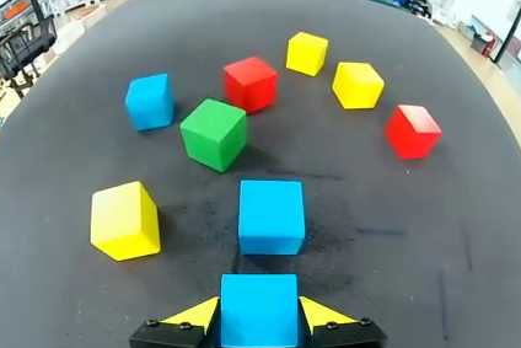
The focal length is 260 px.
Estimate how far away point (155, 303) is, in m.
0.124
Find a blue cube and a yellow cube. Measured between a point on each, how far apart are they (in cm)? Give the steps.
Blue cube: at (269, 203), depth ≈ 12.3 cm
Yellow cube: at (125, 224), depth ≈ 11.2 cm
Difference across the image ≈ 7.0 cm
Depth difference = 12.3 - 11.2 = 1.1 cm
Distance = √(difference across the image² + depth difference²) = √(7.0² + 1.1²) = 7.1 cm
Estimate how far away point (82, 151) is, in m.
0.168
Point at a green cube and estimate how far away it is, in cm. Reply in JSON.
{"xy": [215, 128], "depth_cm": 14.4}
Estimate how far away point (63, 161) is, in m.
0.163
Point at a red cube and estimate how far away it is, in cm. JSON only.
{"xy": [251, 79], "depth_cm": 16.9}
